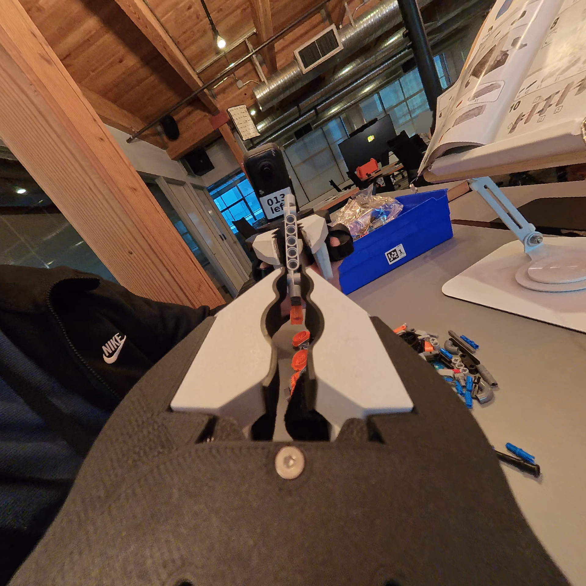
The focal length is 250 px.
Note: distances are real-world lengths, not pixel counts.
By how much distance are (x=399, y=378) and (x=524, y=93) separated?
0.31 m

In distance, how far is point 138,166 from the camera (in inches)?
139.46

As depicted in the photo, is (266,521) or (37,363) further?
(37,363)

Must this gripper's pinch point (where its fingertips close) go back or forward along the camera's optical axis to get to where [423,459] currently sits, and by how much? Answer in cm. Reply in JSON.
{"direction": "back", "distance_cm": 9.9}

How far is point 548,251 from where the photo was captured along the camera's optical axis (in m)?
0.33

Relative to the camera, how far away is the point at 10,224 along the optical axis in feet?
7.76

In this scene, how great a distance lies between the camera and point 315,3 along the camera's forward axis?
3.69m

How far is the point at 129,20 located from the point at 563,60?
4.08m

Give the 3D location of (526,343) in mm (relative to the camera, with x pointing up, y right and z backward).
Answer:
(-50, 230, -243)

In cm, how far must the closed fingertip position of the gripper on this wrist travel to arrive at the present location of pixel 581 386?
24.2

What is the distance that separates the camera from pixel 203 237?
4.61 meters

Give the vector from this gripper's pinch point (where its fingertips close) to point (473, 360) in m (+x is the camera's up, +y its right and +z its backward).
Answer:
(-0.084, 0.182, -0.097)

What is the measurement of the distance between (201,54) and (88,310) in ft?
15.67

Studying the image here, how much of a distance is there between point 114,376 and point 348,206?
0.65 metres

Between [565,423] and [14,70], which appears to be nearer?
[565,423]

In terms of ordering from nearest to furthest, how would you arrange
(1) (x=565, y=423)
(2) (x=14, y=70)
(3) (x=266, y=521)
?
1. (3) (x=266, y=521)
2. (1) (x=565, y=423)
3. (2) (x=14, y=70)

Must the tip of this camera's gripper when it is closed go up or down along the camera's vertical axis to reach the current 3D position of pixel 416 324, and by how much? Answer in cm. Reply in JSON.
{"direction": "down", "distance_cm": 5.9}

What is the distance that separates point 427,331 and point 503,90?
0.26m

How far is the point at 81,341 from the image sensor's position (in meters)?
0.32

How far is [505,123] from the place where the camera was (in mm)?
234

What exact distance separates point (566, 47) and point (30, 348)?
1.878 ft

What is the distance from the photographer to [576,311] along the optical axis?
241mm

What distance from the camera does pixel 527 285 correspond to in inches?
11.63

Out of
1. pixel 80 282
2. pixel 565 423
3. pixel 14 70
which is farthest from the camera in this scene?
pixel 14 70

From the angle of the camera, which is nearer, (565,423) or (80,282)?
(565,423)

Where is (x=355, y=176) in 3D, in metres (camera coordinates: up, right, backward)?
(2.027, 1.078, -4.268)

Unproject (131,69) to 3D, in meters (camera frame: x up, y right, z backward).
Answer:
(2.837, -2.047, -3.120)
